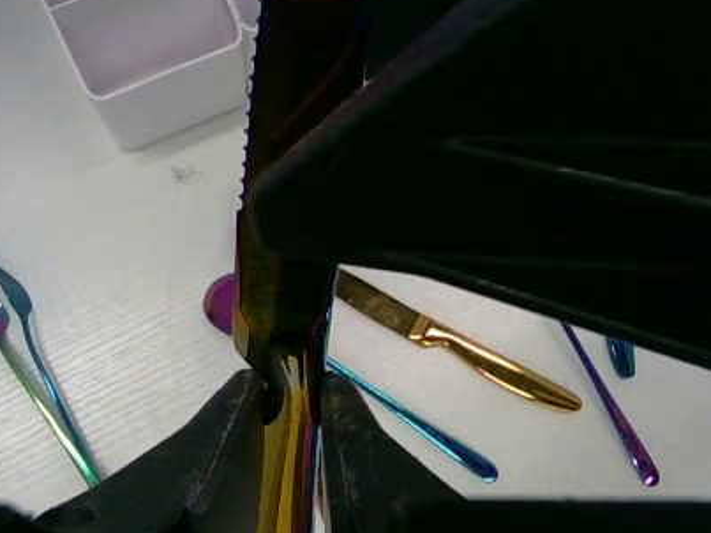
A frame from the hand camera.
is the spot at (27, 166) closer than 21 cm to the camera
no
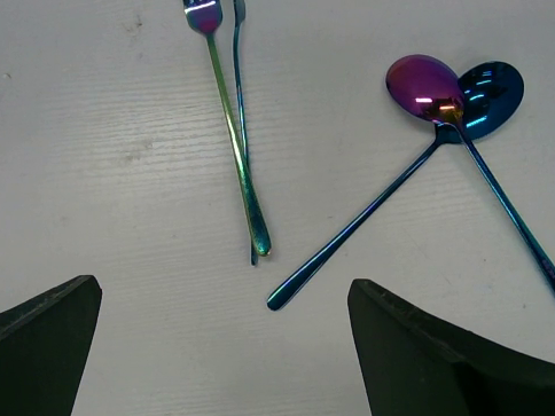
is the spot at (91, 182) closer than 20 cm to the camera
no
